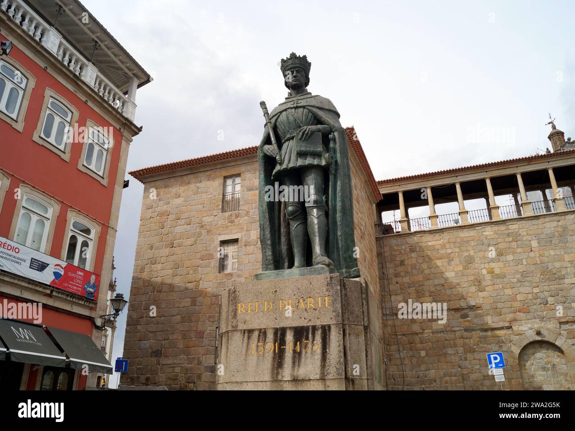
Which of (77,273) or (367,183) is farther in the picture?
(367,183)

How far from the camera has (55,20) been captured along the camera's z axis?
48.1 ft

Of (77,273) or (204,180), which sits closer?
(77,273)

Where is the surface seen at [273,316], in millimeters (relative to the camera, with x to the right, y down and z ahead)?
(-127, 884, 3963)

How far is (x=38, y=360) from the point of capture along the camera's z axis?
10.4 m

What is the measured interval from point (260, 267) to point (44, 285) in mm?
7426

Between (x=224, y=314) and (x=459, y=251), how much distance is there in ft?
64.4

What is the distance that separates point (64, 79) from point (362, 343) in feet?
45.3

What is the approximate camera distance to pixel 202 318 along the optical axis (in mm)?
17277

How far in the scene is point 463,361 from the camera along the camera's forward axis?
64.7 ft

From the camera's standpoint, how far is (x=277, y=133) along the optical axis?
511cm

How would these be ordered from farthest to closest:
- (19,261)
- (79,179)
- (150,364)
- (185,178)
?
1. (185,178)
2. (150,364)
3. (79,179)
4. (19,261)

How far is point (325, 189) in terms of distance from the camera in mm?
4819

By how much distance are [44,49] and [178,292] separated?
384 inches

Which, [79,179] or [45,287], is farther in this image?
[79,179]

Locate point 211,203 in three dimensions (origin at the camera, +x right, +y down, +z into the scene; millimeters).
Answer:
(-3278, -505, 19386)

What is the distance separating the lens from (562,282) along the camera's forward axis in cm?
1972

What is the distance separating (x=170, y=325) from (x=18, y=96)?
376 inches

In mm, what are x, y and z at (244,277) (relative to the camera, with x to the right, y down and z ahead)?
(-1650, 2370, 17178)

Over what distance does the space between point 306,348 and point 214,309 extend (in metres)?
14.0

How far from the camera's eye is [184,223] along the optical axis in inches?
766

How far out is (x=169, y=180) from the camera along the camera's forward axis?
20.8 meters

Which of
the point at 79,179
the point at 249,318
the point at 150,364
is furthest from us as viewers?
the point at 150,364
